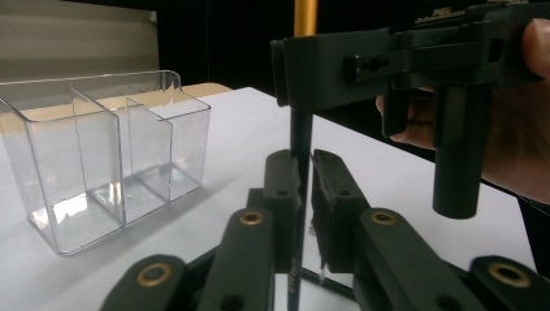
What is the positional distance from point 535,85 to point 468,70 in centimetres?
8.3

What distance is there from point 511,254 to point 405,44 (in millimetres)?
310

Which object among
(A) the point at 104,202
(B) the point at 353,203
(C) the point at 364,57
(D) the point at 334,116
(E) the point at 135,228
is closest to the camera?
(B) the point at 353,203

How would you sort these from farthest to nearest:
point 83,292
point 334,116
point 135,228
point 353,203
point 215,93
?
1. point 334,116
2. point 215,93
3. point 135,228
4. point 83,292
5. point 353,203

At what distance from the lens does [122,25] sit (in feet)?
4.66

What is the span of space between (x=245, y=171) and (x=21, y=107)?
0.657 ft

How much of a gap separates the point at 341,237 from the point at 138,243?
194 mm

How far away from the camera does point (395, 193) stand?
347mm

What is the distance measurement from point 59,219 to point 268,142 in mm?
263

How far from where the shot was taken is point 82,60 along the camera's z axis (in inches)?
52.42

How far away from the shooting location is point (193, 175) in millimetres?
262

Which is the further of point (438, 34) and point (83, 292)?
point (83, 292)

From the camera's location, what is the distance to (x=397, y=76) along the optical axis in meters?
0.10

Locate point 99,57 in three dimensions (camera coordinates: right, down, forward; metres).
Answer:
(-0.871, -0.484, 1.389)

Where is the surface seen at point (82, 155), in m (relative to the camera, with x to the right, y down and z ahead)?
(-0.115, 0.000, 0.168)

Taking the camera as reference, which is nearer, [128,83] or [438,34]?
[438,34]

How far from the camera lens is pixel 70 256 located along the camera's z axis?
19.0 cm

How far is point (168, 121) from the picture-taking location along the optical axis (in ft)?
0.68

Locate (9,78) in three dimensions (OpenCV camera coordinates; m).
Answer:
(-1.084, -0.313, 1.146)

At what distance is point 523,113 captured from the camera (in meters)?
0.16

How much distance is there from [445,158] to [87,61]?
5.329 ft

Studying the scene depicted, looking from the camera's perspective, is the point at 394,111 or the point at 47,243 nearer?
the point at 394,111

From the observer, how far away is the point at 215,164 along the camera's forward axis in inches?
12.70
